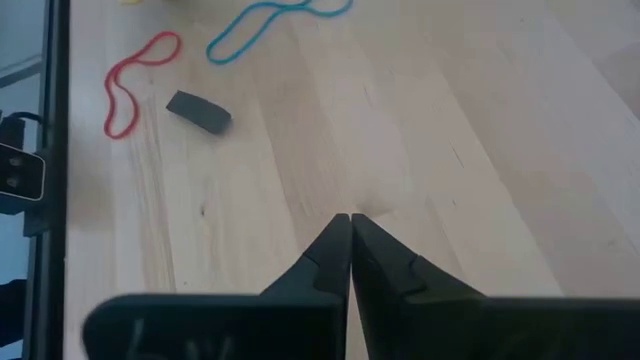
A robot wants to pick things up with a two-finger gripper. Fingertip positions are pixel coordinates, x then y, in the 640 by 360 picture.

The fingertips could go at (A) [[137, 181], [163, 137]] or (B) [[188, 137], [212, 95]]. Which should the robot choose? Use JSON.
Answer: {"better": "B", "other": "misses"}

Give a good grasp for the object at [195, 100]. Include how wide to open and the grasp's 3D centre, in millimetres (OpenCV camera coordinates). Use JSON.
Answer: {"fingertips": [[186, 135], [214, 94]], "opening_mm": 42, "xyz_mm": [-98, -52, 271]}

